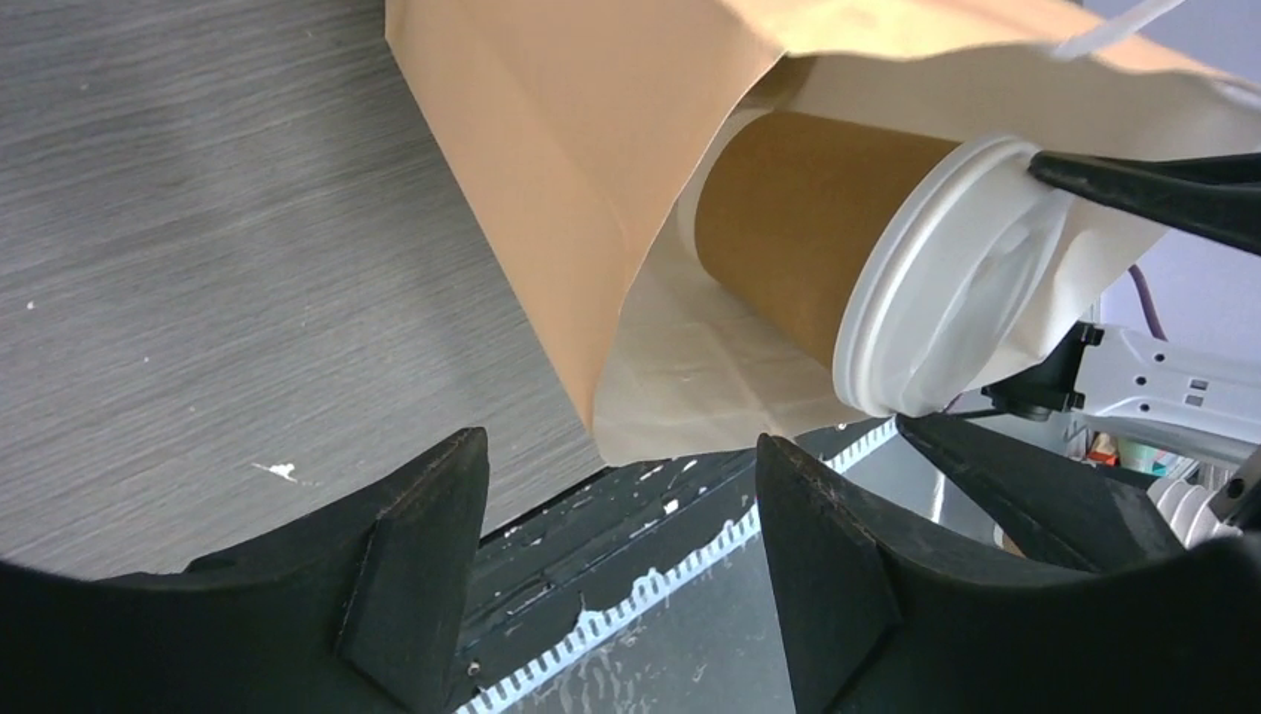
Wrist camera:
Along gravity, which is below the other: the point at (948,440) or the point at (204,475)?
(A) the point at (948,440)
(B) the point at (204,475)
B
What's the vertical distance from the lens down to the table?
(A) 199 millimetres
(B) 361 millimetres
B
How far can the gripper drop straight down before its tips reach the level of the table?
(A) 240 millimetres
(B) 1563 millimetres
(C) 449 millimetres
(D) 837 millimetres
A
